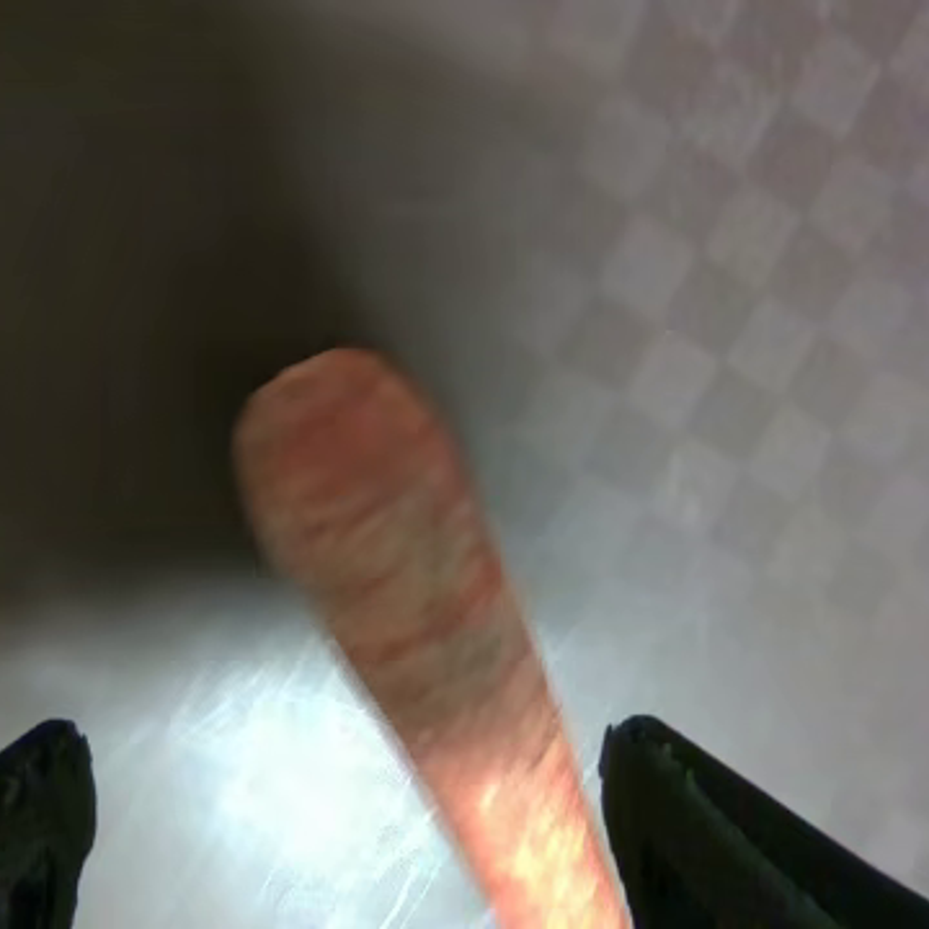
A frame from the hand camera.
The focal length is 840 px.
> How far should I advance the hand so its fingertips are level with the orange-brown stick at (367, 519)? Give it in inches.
roughly 0.5 in
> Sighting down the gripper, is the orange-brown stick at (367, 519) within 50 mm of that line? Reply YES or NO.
YES
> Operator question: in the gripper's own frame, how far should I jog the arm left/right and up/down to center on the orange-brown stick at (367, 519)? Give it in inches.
0.2 in right, 0.9 in up
